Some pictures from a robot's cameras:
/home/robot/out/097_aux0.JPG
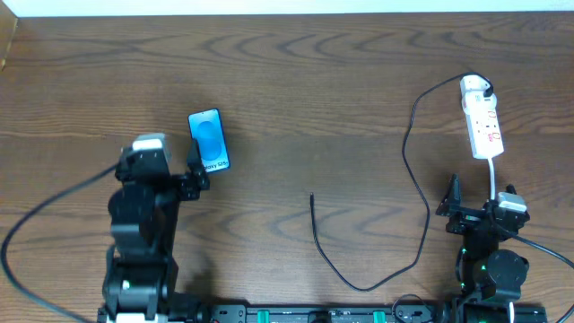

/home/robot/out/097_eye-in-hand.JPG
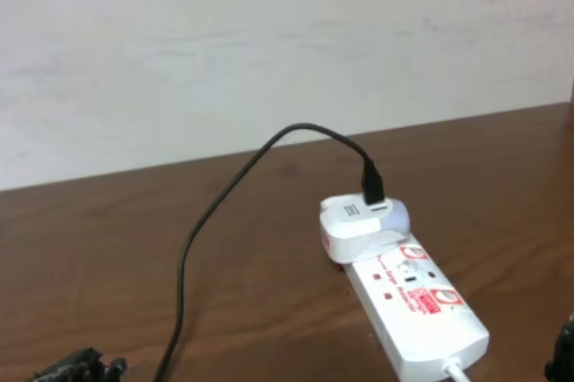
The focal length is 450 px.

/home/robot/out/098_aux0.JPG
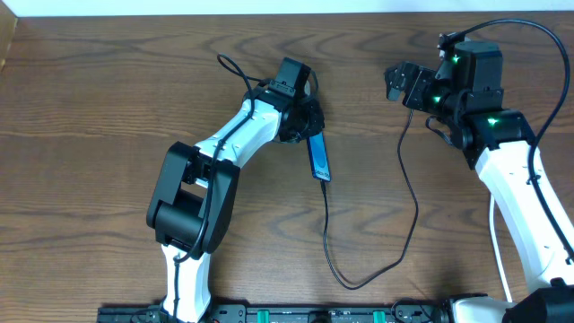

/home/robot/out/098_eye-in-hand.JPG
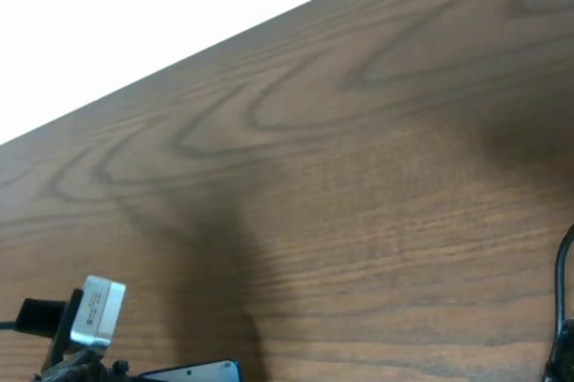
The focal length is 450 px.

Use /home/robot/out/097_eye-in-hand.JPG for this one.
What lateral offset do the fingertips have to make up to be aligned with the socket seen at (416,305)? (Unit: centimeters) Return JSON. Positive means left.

{"left_cm": -6.9}

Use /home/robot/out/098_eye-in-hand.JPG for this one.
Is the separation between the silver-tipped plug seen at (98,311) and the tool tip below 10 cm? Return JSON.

{"answer": false}

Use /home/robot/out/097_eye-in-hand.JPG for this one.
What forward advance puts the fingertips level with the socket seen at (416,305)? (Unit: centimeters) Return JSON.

{"answer_cm": 17.7}

